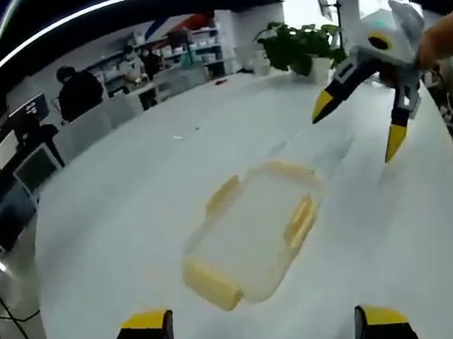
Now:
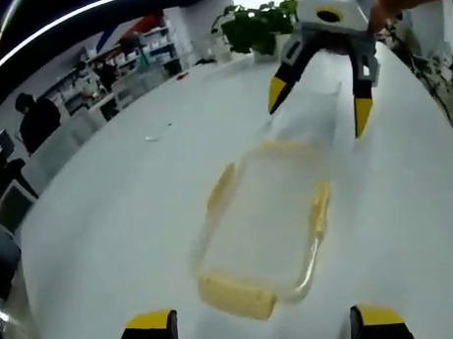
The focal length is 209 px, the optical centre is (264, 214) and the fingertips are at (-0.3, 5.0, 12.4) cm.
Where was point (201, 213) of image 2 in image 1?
[201, 213]
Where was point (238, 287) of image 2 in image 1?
[214, 277]
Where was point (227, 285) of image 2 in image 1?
[206, 274]
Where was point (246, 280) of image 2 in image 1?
[221, 273]
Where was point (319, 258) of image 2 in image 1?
[288, 270]
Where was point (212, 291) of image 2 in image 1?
[193, 277]
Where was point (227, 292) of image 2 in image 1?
[204, 280]
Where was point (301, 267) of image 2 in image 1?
[268, 274]
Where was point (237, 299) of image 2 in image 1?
[210, 287]
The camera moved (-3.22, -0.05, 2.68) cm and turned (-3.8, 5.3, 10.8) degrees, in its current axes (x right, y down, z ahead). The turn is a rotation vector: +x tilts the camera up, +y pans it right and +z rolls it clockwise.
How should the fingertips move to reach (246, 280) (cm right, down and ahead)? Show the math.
Same point in image 1: (221, 273)
Lens distortion: small
With the camera's turn undone = (221, 273) rotated by (3.8, -5.3, -10.8) degrees = (212, 268)
Disparity in x = 212 - 246 = -34 px
Pixels from centre = 212 - 264 = -52 px
Depth = (focal length * move right - pixels from centre * move ahead) / disparity = (209 * (-3.22) - (-52) * 2.68) / (-34) = (-672.98 - (-139.36)) / (-34) = -533.62 / (-34) = 15.7 cm
Right of the camera ≈ -1.4 cm
Down from the camera ≈ 5.2 cm
Offset = (right, down, depth) - fingertips = (-1.4, 5.2, 15.7) - (-0.3, 5.0, 12.4) = (-1.1, 0.2, 3.3) cm
Between the fingers? no
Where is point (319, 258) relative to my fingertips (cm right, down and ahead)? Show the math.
Same point in image 1: (288, 270)
Lens distortion: small
With the camera's turn undone = (288, 270) rotated by (3.8, -5.3, -10.8) degrees = (277, 252)
Disparity in x = 277 - 319 = -42 px
Pixels from centre = 277 - 264 = 13 px
Depth = (focal length * move right - pixels from centre * move ahead) / disparity = (209 * (-3.22) - 13 * 2.68) / (-42) = (-672.98 - 34.84) / (-42) = -707.82 / (-42) = 16.9 cm
Right of the camera ≈ 4.7 cm
Down from the camera ≈ 3.8 cm
Offset = (right, down, depth) - fingertips = (4.7, 3.8, 16.9) - (-0.3, 5.0, 12.4) = (5.0, -1.2, 4.5) cm
Between the fingers? no
